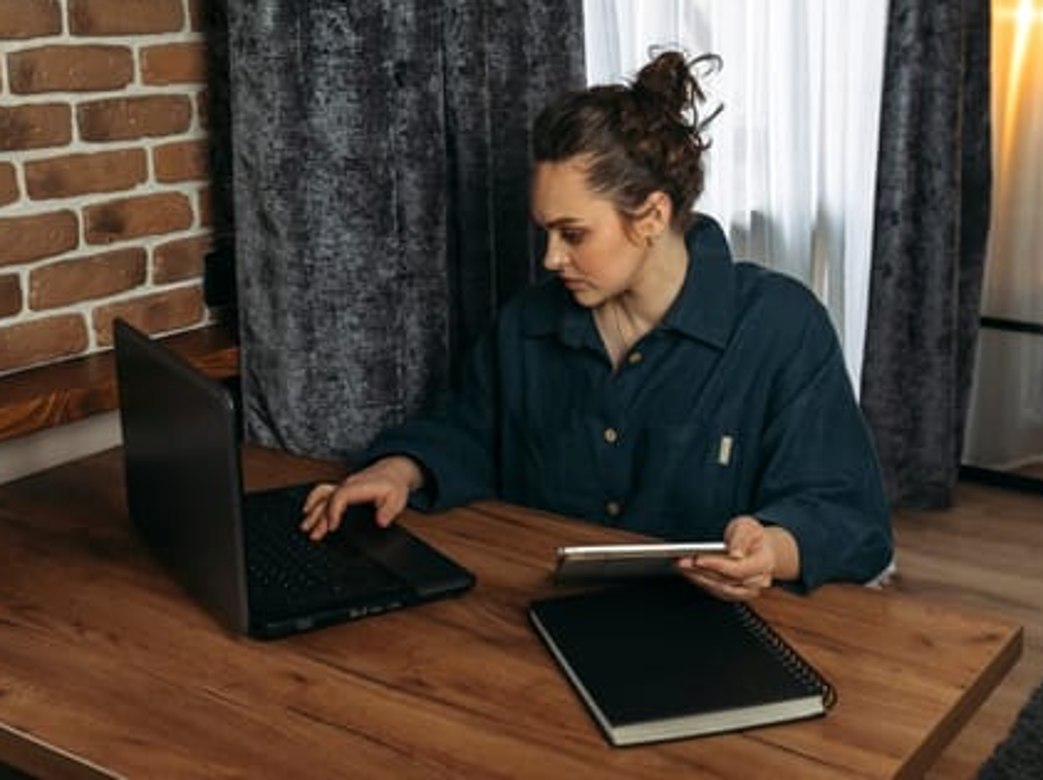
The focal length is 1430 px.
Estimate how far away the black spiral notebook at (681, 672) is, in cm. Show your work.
Edges: (528, 606), (833, 701)
Physical span ≈ 27.2 cm
Span in pixels = sqrt((833 - 528)^2 + (701 - 606)^2) = 319 px
Distance = focal length * physical span / span in pixels = 1430 * 27.2 / 319 = 121.9 cm
